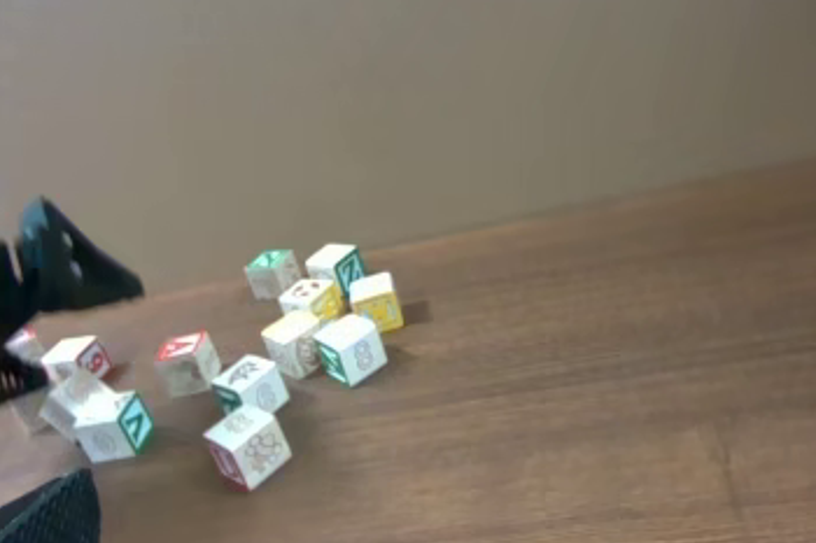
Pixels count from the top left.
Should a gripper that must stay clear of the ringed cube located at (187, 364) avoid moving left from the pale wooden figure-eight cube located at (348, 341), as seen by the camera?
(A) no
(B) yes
B
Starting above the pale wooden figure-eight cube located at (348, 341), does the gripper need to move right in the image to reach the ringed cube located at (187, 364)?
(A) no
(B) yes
A
